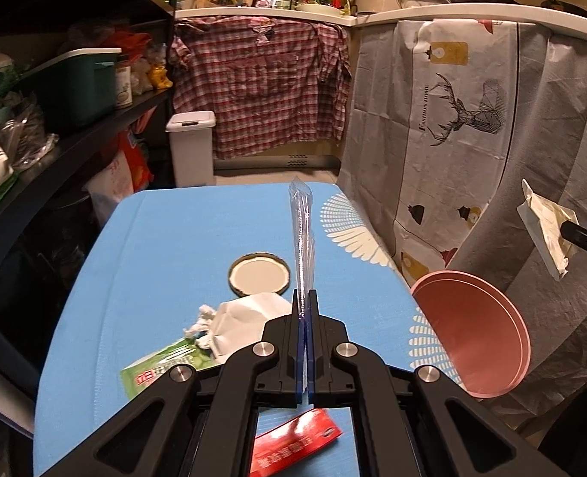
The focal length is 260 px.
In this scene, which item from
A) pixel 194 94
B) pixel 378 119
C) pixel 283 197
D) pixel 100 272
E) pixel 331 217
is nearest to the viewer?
pixel 100 272

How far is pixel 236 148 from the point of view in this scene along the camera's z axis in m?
1.160

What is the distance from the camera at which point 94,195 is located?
466mm

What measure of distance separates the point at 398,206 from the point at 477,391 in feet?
1.899

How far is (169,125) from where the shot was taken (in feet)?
2.753

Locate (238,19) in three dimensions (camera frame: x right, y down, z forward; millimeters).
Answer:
(-244, -908, 806)

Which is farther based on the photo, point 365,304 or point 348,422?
point 365,304

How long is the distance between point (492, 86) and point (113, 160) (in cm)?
91.2

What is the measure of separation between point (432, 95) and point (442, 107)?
4.1cm

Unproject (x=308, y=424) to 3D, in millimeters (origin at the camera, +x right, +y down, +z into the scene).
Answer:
(10, 147, 172)

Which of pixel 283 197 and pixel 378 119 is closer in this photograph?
pixel 283 197

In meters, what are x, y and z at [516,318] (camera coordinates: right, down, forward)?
(0.391, 0.147, 0.327)

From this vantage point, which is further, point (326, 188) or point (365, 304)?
point (326, 188)

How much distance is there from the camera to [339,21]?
89.1cm

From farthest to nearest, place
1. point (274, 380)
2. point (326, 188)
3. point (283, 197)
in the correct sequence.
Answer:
point (326, 188), point (283, 197), point (274, 380)

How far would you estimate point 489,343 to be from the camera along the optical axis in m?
0.373

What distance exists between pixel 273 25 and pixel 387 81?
1.869ft

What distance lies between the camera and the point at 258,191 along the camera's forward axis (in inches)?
20.21

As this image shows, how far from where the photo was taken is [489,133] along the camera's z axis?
0.415 m

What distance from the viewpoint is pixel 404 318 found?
29.0 cm

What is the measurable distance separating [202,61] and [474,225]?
44.98 inches

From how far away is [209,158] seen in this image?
0.992m

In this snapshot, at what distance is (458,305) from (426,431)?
0.485m
